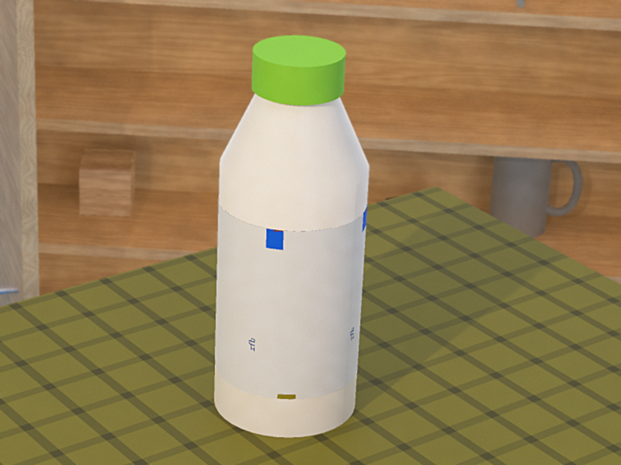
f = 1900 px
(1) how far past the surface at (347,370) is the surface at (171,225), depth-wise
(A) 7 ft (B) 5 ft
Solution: B
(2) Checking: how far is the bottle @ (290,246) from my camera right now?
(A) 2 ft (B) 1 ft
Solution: A
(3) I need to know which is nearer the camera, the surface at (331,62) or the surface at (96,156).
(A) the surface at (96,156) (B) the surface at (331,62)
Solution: B
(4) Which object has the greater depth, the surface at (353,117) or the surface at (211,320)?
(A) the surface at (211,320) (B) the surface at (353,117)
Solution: B
